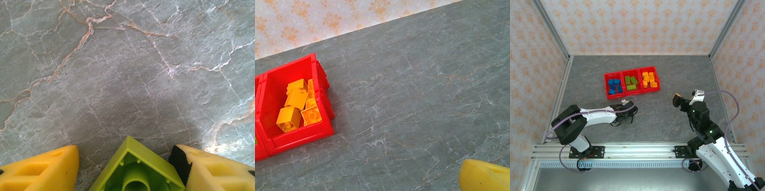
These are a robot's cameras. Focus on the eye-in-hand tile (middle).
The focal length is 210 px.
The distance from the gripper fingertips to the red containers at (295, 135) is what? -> approx. 0.28m
